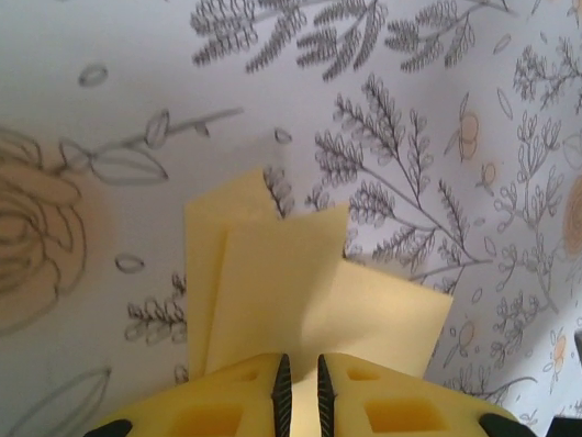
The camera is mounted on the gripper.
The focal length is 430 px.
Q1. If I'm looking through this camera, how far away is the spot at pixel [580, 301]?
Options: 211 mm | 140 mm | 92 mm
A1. 211 mm

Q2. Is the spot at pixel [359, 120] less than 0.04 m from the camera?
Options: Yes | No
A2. No

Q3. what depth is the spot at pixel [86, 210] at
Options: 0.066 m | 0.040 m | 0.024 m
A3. 0.066 m

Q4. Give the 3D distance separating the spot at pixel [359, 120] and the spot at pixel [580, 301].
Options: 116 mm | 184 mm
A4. 184 mm

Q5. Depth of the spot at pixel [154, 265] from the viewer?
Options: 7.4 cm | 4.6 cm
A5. 7.4 cm

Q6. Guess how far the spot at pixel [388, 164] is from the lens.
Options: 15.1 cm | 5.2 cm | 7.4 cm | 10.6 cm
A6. 10.6 cm

